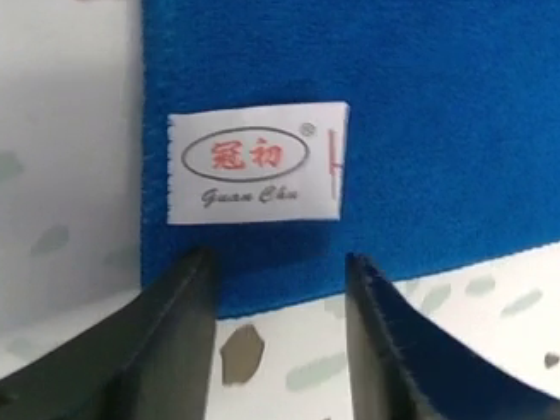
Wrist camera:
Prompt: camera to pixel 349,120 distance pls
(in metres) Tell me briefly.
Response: The distance between the lens and pixel 349,120 is 0.149 metres.

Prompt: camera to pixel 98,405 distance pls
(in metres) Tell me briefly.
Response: The distance between the lens and pixel 98,405 is 0.072 metres.

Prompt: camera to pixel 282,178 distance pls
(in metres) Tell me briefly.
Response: The distance between the lens and pixel 282,178 is 0.149 metres.

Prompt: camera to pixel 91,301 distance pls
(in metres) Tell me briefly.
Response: The distance between the lens and pixel 91,301 is 0.152 metres.

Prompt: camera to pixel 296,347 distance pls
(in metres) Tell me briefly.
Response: The distance between the lens and pixel 296,347 is 0.186 metres.

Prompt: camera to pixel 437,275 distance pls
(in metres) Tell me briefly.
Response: The distance between the lens and pixel 437,275 is 0.195 metres.

